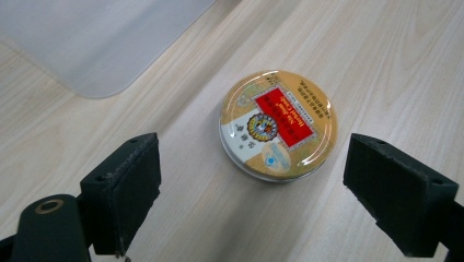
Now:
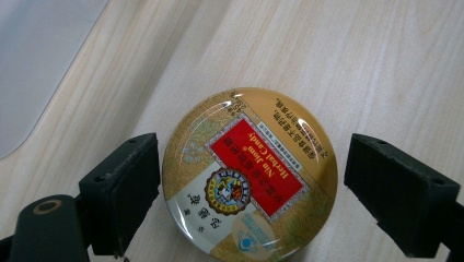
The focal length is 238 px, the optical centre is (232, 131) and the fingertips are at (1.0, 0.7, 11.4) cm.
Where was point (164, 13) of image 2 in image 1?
[235, 26]
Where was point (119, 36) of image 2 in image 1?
[199, 39]
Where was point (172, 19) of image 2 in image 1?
[239, 31]
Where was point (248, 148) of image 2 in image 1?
[279, 105]
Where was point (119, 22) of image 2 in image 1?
[201, 31]
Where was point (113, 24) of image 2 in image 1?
[197, 32]
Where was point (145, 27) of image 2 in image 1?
[218, 35]
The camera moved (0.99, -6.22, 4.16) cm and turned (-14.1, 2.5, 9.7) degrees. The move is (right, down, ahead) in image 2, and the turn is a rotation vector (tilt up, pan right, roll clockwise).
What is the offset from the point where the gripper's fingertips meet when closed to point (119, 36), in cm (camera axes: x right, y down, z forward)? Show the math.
In image 1: (199, 39)
Lens distortion: small
Without the rotation = (199, 39) rotated by (14.1, -2.5, -9.7) degrees = (160, -29)
Parallax in y = -29 - 36 = -65 px
Pixels from centre = -29 - 131 = -160 px
Depth = (focal length * move down - pixels from centre * move ahead) / parallax = (238 * (-6.22) - (-160) * 4.16) / (-65) = (-1480.36 - (-665.6)) / (-65) = -814.76 / (-65) = 12.5 cm
Right of the camera = (x - centre x) * depth / focal length = (119 - 232) * 12.5 / 238 = -5.9 cm
Down from the camera = (y - centre y) * depth / focal length = (36 - 131) * 12.5 / 238 = -5.0 cm
Offset = (right, down, depth) - fingertips = (-5.9, -5.0, 12.5) - (1.0, 0.7, 11.4) = (-6.9, -5.7, 1.1) cm
Between the fingers? no
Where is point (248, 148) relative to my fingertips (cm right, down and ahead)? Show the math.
In image 1: (279, 105)
Lens distortion: small
Without the rotation = (279, 105) rotated by (14.1, -2.5, -9.7) degrees = (260, 36)
Parallax in y = 36 - 148 = -112 px
Pixels from centre = 36 - 131 = -95 px
Depth = (focal length * move down - pixels from centre * move ahead) / parallax = (238 * (-6.22) - (-95) * 4.16) / (-112) = (-1480.36 - (-395.2)) / (-112) = -1085.16 / (-112) = 9.7 cm
Right of the camera = (x - centre x) * depth / focal length = (248 - 232) * 9.7 / 238 = 0.7 cm
Down from the camera = (y - centre y) * depth / focal length = (148 - 131) * 9.7 / 238 = 0.7 cm
Offset = (right, down, depth) - fingertips = (0.7, 0.7, 9.7) - (1.0, 0.7, 11.4) = (-0.3, 0.0, -1.7) cm
Between the fingers? yes
